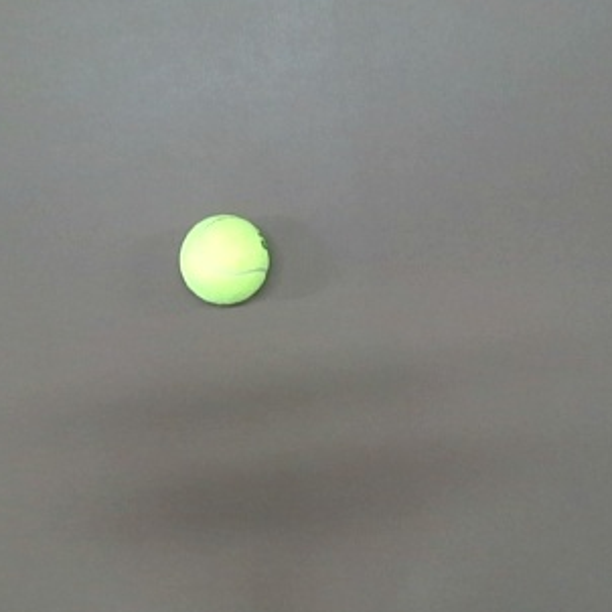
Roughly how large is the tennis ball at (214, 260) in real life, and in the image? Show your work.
Actual size ≈ 6.7 cm
Edges: (179, 260), (270, 260)
Size in the image = 270 - 179 = 91 px
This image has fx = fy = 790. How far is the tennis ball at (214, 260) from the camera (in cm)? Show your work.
Depth = focal length · actual size / size in the image = 790 · 6.7 / 91 = 58.2 cm
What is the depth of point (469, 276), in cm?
61.3
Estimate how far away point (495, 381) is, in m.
0.63
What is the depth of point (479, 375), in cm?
63.1
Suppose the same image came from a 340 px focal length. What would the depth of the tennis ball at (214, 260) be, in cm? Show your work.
Depth = focal length · actual size / size in the image = 340 · 6.7 / 91 = 25.0 cm
